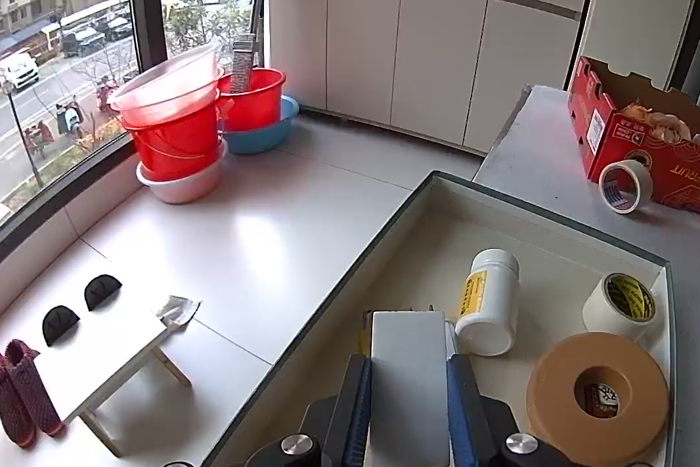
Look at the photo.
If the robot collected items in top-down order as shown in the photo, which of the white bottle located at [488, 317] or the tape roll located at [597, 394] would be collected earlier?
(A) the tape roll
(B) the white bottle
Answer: (B) the white bottle
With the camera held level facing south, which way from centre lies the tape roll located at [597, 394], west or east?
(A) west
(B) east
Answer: (A) west
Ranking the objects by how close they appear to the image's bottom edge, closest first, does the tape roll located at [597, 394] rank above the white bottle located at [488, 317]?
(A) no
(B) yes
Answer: (B) yes
